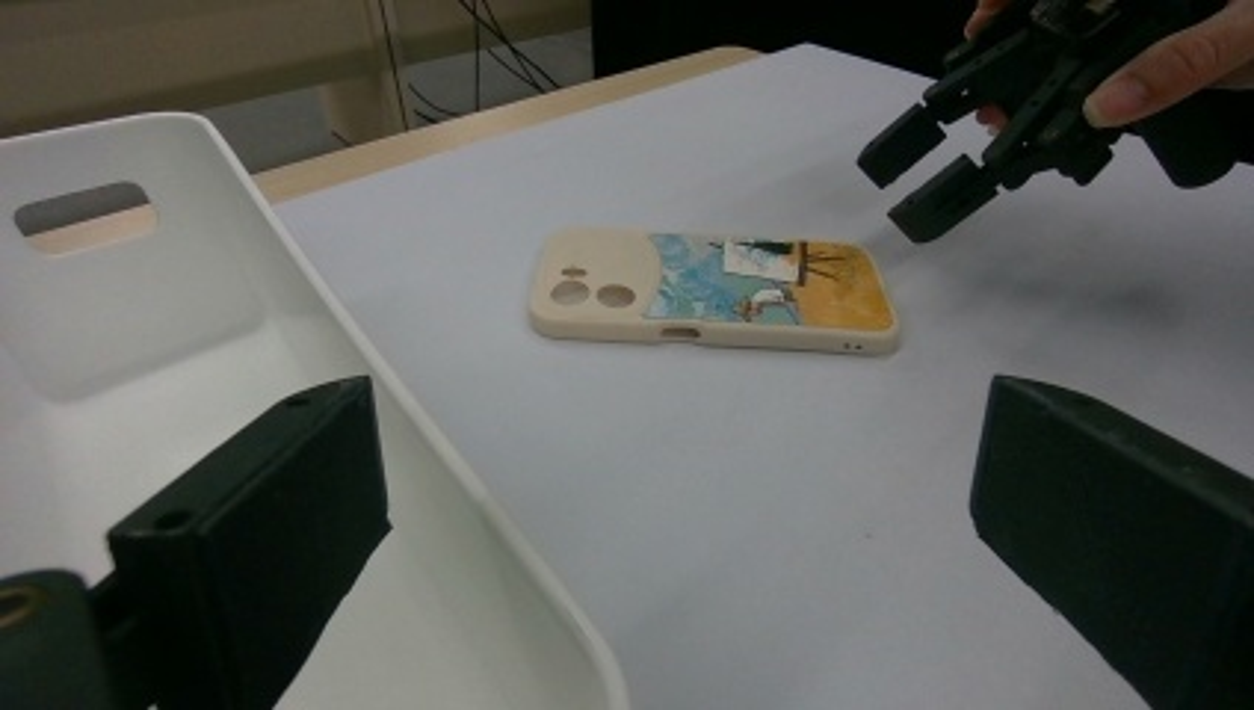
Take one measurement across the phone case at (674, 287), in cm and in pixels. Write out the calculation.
Physical size ≈ 16.6 cm
Opposite edges: (537, 280), (888, 299)
Size in pixels = √((888 − 537)² + (299 − 280)²) = 352 px
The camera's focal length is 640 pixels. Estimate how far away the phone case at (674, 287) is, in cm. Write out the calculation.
Distance from the camera = focal length × physical size ÷ size in pixels = 640 × 16.6 ÷ 352 = 30.2 cm
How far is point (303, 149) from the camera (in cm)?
200.6
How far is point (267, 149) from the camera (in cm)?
200.2
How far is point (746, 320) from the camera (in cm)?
28.6
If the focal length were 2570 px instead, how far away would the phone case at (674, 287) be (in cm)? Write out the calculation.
Distance from the camera = focal length × physical size ÷ size in pixels = 2570 × 16.6 ÷ 352 = 121.2 cm
